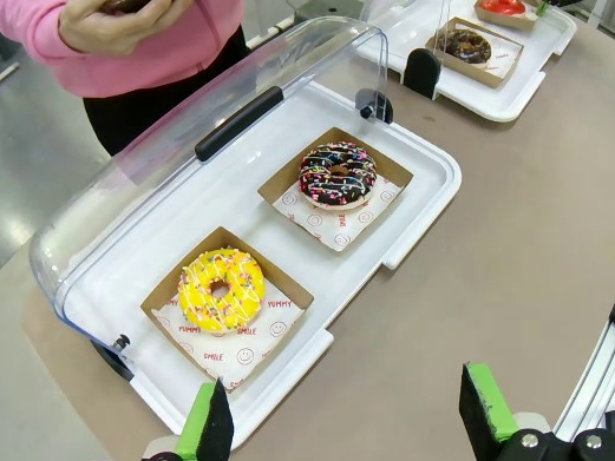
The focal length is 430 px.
Operator: How far away does the spot at pixel (64, 184) sit from the point where this was shot?
Robot: 1.76 m
Operator: How far is the spot at pixel (76, 364) from where the picture was taken?
Robot: 0.44 m
Operator: Does the gap between the lens and the spot at pixel (57, 93) exceed 1.4 m?
Robot: yes
Operator: Is the spot at pixel (128, 163) or the spot at pixel (73, 448) the nearer one?
Robot: the spot at pixel (128, 163)
